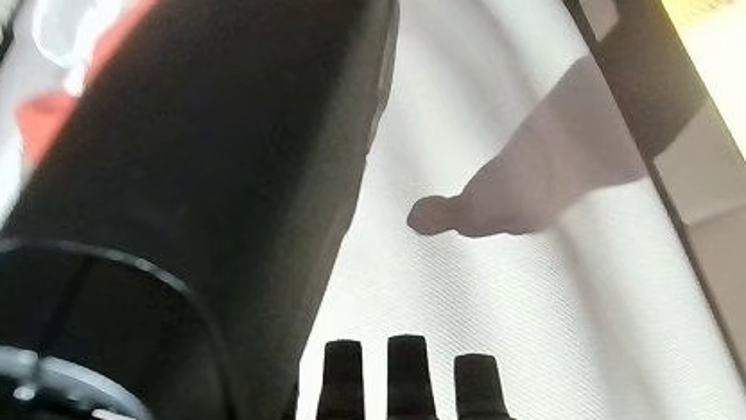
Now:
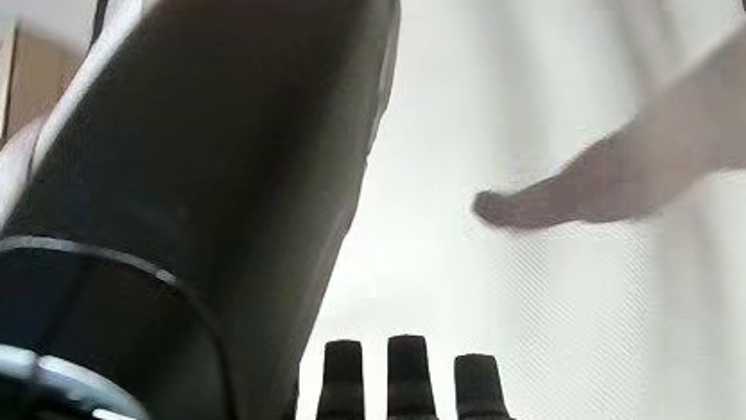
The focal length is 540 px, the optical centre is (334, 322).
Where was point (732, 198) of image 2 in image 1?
[659, 345]
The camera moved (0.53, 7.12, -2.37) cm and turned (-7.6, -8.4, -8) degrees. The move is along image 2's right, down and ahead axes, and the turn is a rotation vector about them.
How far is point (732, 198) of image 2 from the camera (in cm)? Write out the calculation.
Match in image 1: (659, 345)
Lens distortion: small
Corrected for the turn = (659, 345) rotated by (7.6, 8.4, 8) degrees = (775, 328)
Shift in y = 328 - 198 = 130 px
Pixels from centre = 328 - 322 = 6 px
Depth = (focal length * move down - pixels from centre * move ahead) / shift = (540 * 7.12 - 6 * (-2.37)) / 130 = (3844.8 - (-14.22)) / 130 = 3859.02 / 130 = 29.7 cm
